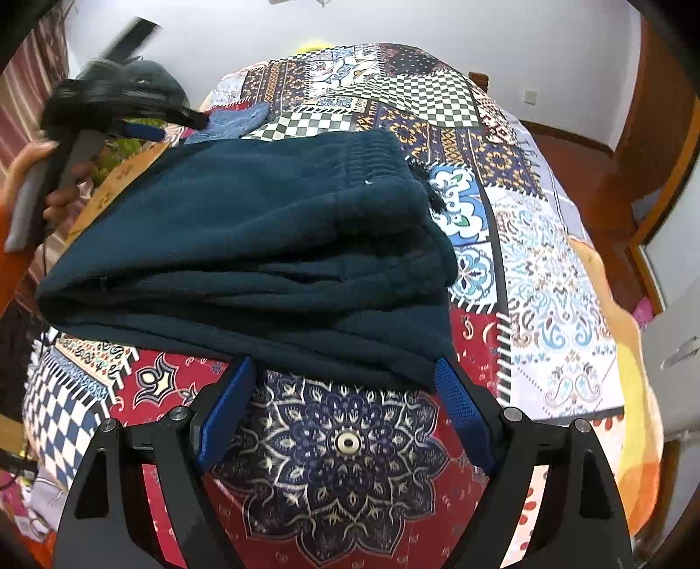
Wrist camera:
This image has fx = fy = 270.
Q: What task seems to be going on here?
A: Someone seems to be folding a piece of clothing using hand-held grippers.
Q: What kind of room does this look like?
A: A bedroom
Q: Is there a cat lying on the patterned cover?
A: No, there is no cat on the patterned cover.
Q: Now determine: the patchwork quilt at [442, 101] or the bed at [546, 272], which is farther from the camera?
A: the patchwork quilt
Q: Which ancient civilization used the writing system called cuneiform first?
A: The Sumerians of Mesopotamia were the first to use cuneiform.
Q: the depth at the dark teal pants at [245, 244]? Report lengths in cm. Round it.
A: about 10 centimetres
